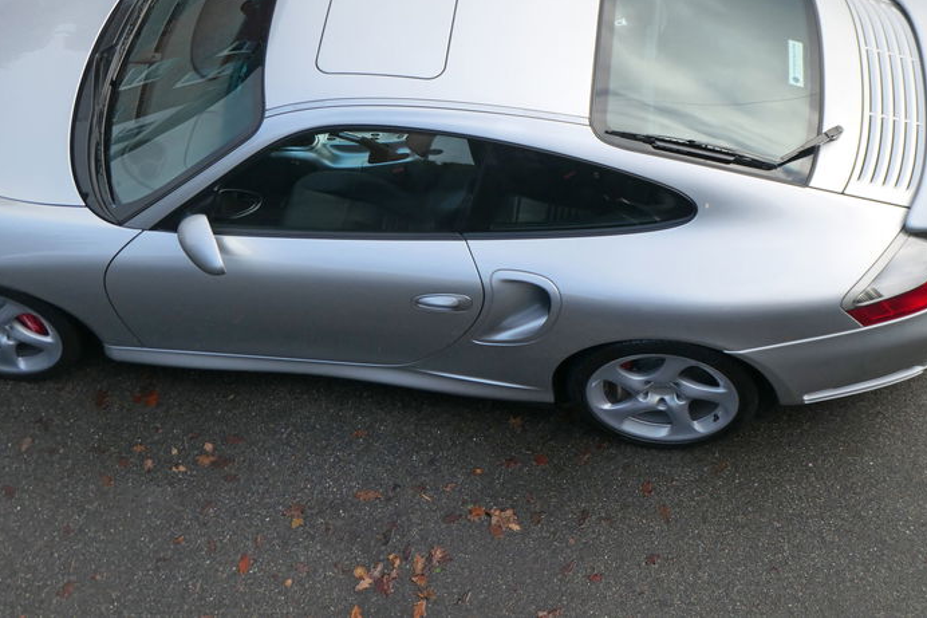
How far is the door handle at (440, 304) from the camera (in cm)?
471.3
